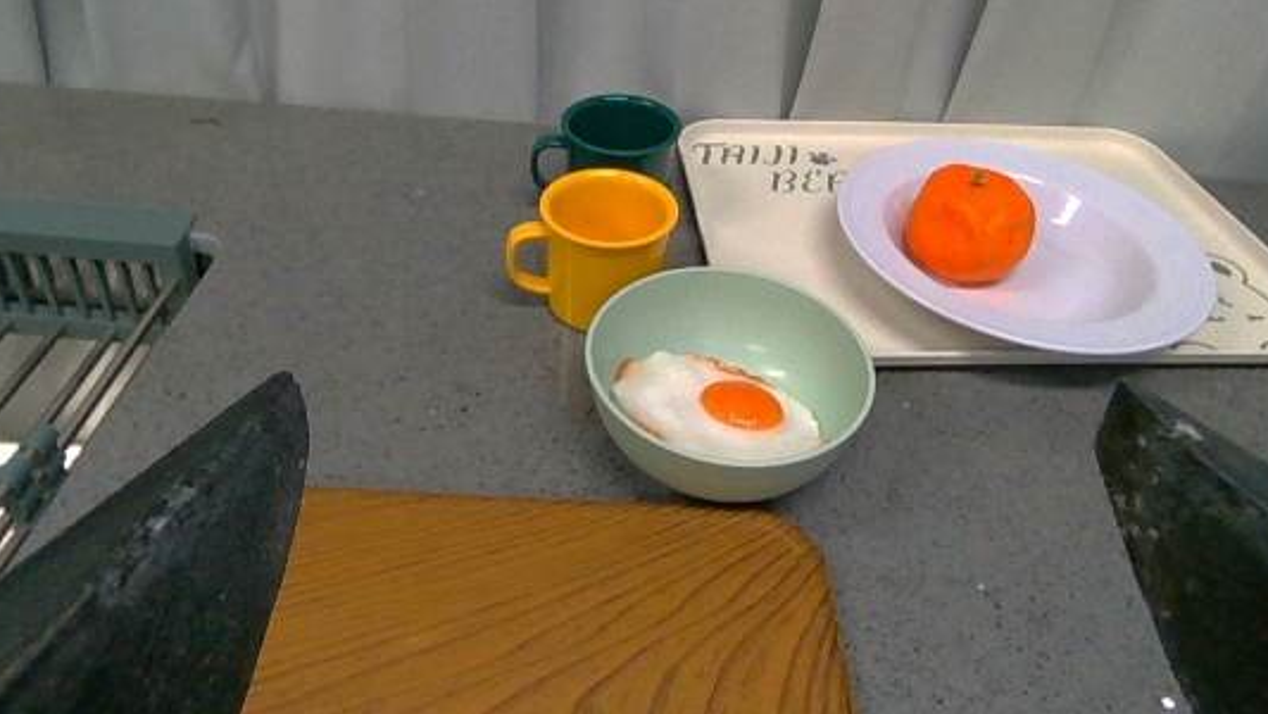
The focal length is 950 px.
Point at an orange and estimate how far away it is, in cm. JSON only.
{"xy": [971, 222], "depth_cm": 56.7}
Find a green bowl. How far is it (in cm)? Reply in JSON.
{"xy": [755, 322], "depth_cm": 50.5}
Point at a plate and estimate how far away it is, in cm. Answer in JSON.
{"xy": [1114, 279], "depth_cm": 61.3}
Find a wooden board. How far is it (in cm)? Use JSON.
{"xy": [462, 643], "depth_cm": 36.8}
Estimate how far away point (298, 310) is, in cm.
55.5
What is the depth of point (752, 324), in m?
0.506
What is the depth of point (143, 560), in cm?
7.0
